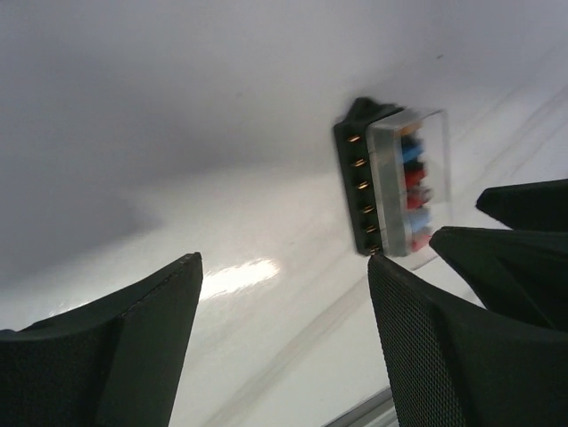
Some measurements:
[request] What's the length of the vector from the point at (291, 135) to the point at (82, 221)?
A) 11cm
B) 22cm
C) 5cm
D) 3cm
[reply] A) 11cm
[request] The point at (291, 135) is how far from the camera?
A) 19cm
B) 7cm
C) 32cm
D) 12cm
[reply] A) 19cm
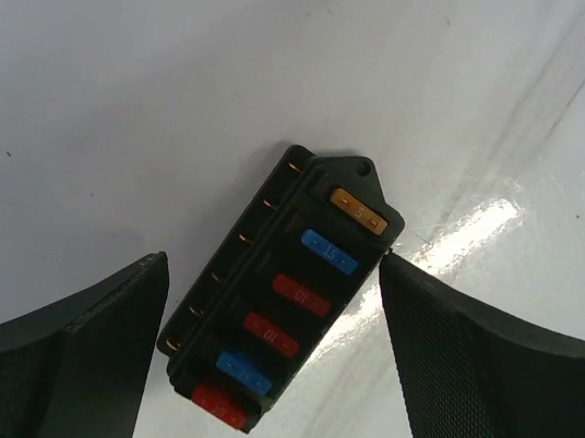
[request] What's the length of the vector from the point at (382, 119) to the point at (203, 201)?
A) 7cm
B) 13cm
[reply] A) 7cm
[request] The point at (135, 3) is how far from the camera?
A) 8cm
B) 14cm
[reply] B) 14cm
